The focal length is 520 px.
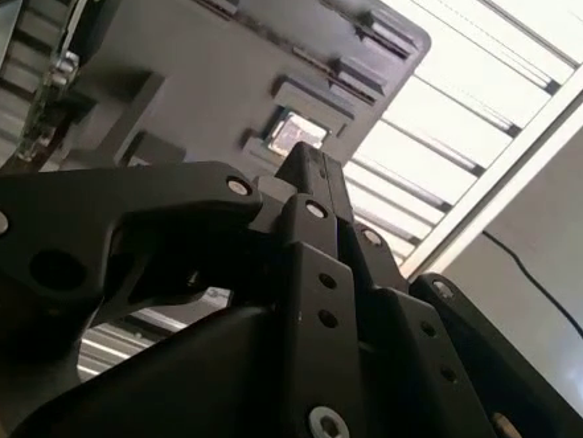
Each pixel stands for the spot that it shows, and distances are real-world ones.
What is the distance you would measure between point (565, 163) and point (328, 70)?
728 mm

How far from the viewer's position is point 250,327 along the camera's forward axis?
8.5 cm

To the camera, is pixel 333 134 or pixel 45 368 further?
pixel 333 134

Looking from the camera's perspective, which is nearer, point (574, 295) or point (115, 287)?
point (115, 287)

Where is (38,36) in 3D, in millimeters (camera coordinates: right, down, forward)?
(-169, -122, 342)

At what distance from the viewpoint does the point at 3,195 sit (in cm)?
7.7

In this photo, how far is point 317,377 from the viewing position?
70 mm

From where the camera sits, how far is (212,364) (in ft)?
0.24

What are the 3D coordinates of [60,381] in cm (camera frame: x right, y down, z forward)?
(-3.1, 2.1, 7.0)

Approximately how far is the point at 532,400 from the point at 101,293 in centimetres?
7.4

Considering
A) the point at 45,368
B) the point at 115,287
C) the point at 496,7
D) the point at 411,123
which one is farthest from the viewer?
the point at 411,123

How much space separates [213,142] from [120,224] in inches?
11.77

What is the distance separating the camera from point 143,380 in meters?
0.07

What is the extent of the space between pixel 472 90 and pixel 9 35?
314mm

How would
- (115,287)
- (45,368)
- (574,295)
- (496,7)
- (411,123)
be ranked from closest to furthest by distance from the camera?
1. (45,368)
2. (115,287)
3. (496,7)
4. (411,123)
5. (574,295)

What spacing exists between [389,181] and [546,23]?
6.03 inches

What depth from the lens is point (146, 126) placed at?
1.213 feet

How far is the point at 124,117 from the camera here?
28.9 cm

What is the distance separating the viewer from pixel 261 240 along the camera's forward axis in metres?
0.11

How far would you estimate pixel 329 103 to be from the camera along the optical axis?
35.4 centimetres

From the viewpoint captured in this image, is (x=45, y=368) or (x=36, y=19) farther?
(x=36, y=19)

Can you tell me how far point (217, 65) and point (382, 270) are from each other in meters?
0.27

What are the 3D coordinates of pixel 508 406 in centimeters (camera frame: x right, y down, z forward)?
(3.9, 3.3, 9.4)
